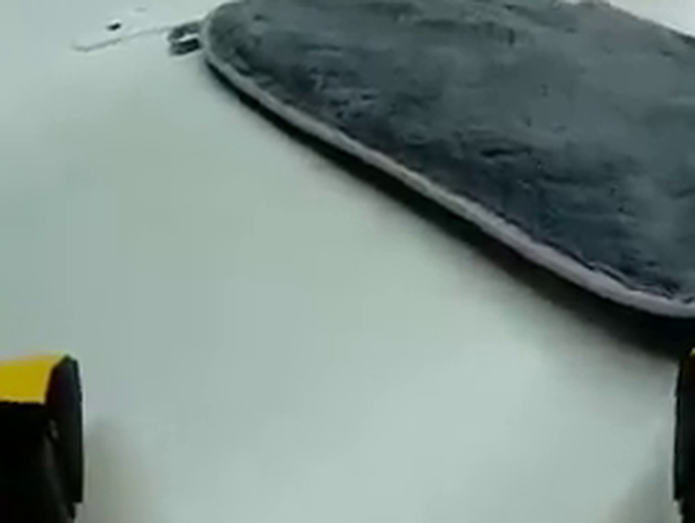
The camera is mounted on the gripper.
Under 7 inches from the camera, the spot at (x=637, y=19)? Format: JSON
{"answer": false}
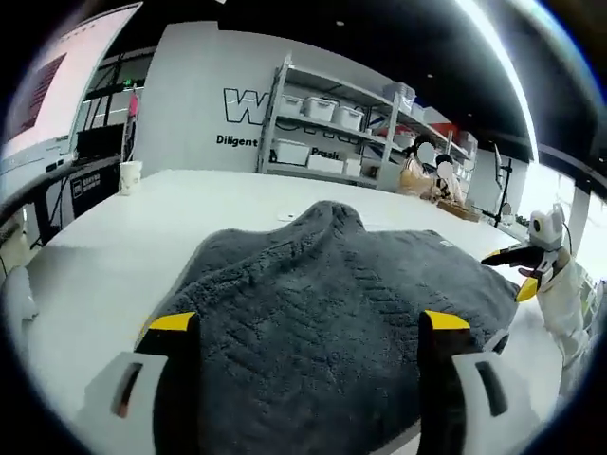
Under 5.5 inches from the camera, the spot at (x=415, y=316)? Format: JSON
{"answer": false}
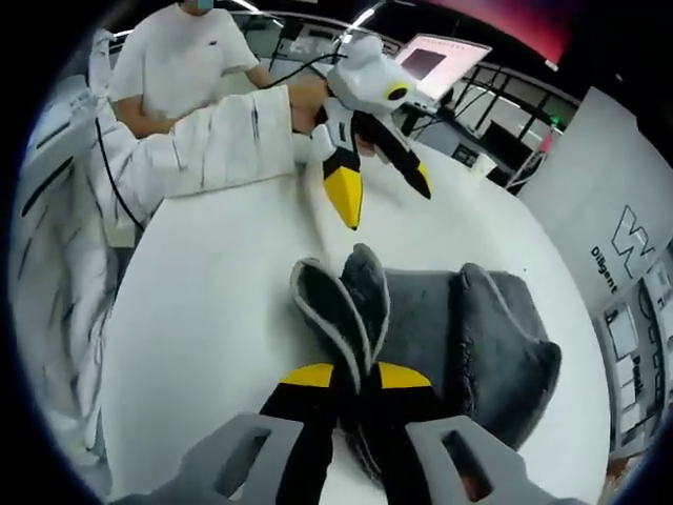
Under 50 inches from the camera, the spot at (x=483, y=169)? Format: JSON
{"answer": true}
